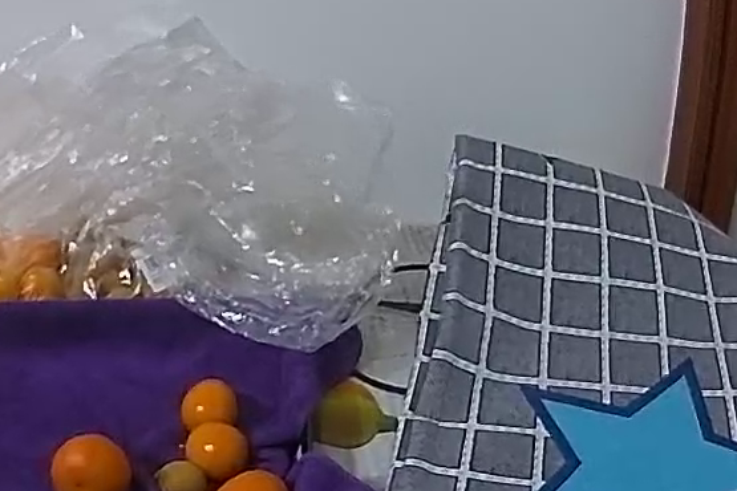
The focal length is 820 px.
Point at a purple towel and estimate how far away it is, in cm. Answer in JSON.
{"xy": [8, 378], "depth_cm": 52.1}
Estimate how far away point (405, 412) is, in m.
0.46
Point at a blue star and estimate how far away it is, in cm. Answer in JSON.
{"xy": [650, 455], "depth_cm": 40.4}
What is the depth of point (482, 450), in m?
0.42
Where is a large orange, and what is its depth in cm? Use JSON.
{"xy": [89, 474], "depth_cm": 40.4}
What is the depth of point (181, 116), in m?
0.56
